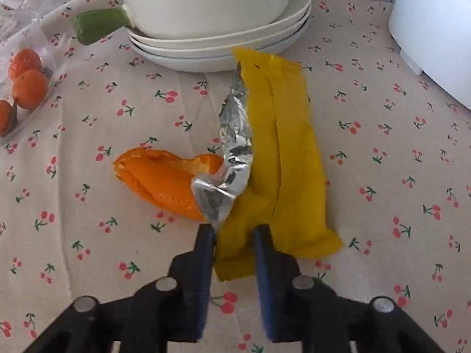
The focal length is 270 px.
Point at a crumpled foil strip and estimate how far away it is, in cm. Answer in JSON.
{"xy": [234, 149], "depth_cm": 11.3}
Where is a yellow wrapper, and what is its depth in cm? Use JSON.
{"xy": [284, 158], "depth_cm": 12.1}
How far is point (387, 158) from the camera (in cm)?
16.4
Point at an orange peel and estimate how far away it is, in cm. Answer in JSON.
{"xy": [163, 181], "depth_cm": 13.7}
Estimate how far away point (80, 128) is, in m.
0.181
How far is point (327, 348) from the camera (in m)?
0.051
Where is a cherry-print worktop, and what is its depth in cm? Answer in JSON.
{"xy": [440, 240], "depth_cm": 13.1}
